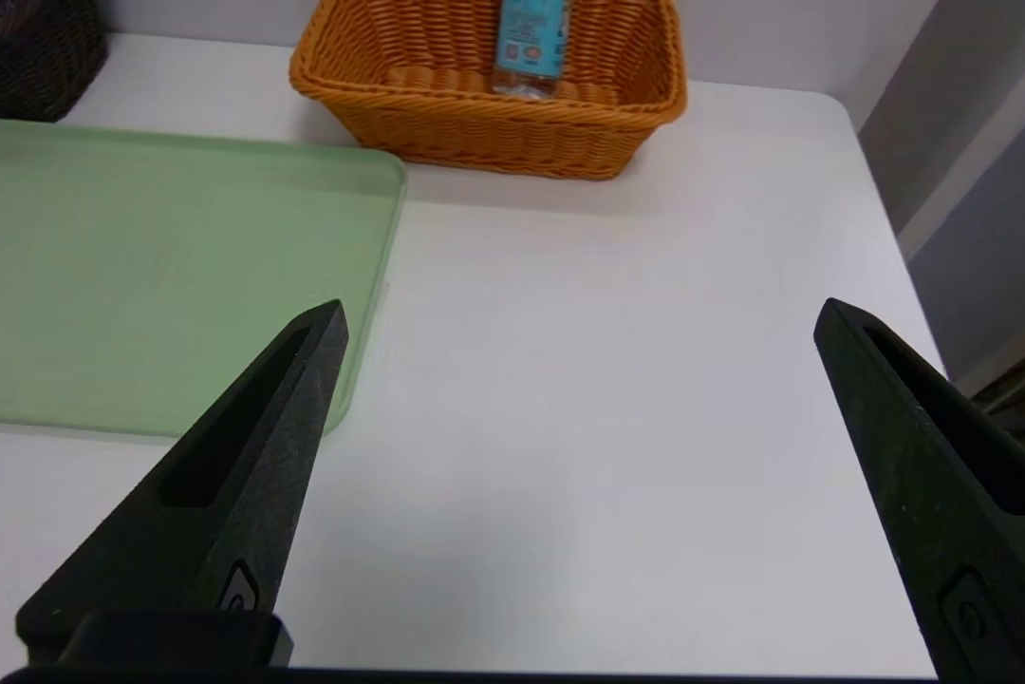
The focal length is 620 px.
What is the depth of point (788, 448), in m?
0.385
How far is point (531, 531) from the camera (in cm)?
34.8
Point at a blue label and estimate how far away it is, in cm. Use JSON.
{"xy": [531, 48], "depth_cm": 49.9}
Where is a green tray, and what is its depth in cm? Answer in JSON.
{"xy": [126, 253], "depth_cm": 44.7}
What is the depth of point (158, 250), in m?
0.450
